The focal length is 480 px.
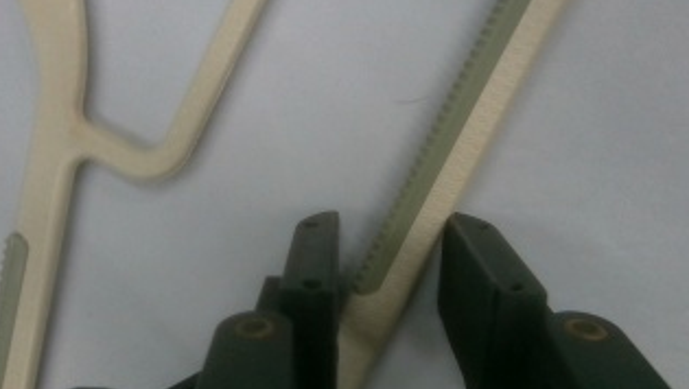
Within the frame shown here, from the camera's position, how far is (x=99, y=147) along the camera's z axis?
104 millimetres

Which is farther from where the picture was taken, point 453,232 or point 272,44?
point 272,44

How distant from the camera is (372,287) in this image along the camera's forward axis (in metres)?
0.09

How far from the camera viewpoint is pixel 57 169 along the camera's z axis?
0.332 feet

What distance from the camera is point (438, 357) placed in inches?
4.17

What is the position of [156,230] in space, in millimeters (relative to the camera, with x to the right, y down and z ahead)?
(-41, 8, 105)

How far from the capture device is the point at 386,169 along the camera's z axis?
0.10 m

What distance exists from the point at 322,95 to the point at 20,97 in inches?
2.61

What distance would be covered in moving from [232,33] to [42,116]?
45 mm

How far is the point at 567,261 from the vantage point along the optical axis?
0.343ft

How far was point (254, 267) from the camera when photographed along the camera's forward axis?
107mm

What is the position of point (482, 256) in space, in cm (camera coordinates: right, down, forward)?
(2.2, 1.0, 7.4)

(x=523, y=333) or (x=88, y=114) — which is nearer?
(x=523, y=333)

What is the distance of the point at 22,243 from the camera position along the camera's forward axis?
0.295ft

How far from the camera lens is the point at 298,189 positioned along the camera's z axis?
107 mm

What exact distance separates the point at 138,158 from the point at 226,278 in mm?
32

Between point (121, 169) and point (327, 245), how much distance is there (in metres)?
0.05

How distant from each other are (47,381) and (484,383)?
84 millimetres

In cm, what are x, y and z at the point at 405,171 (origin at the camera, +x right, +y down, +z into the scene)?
(1.4, -0.5, 10.5)

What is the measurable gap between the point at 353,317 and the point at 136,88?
0.07 m
